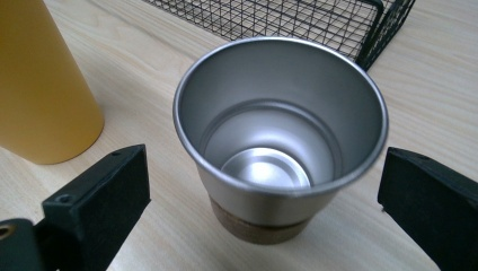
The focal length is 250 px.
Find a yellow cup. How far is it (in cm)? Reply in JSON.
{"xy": [50, 112], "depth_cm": 13.9}
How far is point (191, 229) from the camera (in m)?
0.145
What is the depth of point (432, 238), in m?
0.071
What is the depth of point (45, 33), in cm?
12.3
